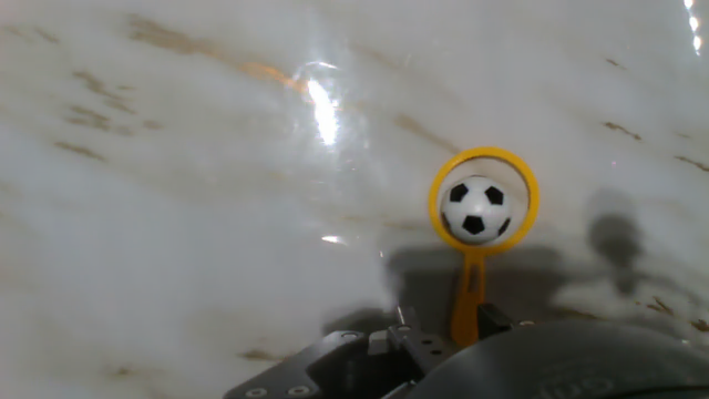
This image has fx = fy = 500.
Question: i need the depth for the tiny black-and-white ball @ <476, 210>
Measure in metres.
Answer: 0.24 metres.

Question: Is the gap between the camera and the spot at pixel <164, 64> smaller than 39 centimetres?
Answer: Yes.

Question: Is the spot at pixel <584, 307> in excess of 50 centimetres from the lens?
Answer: No.

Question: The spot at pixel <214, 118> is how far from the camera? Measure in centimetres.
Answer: 27 centimetres.

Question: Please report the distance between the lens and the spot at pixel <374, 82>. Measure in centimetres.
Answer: 27 centimetres.

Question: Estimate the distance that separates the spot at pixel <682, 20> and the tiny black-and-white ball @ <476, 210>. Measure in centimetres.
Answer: 16 centimetres.

